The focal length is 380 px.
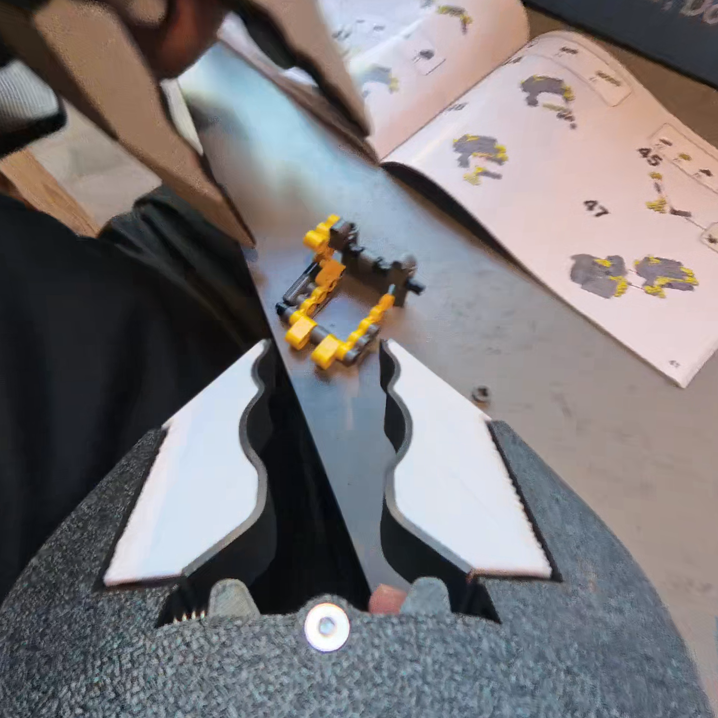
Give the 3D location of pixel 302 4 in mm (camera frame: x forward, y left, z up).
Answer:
(149, 22, 130)

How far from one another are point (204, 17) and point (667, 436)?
0.895 feet

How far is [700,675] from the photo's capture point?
139 mm

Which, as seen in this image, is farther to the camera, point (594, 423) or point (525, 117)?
point (525, 117)

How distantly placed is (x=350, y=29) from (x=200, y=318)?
19.7cm

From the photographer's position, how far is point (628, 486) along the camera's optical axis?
0.163 metres

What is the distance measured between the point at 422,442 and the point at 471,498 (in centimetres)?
1.7

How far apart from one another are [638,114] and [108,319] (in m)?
0.283

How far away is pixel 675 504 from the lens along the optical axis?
161 millimetres

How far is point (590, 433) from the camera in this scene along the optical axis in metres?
0.170

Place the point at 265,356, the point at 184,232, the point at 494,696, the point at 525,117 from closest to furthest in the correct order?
the point at 494,696 → the point at 265,356 → the point at 525,117 → the point at 184,232

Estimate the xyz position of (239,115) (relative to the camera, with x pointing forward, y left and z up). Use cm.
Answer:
(23.4, 7.4, 14.4)

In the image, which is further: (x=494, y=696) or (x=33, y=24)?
(x=33, y=24)

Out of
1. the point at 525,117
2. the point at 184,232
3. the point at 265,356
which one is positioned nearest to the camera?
the point at 265,356

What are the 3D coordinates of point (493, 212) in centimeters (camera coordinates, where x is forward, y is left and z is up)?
(19.9, -6.4, 7.1)

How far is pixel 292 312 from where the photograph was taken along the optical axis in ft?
0.583

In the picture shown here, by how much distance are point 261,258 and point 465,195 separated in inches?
4.19

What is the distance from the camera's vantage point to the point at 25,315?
0.126 m

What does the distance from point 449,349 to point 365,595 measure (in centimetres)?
11.2

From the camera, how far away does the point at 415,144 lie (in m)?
0.216

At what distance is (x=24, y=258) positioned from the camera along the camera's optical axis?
14.4 centimetres

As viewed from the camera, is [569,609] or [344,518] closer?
[569,609]

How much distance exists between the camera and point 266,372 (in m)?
0.119
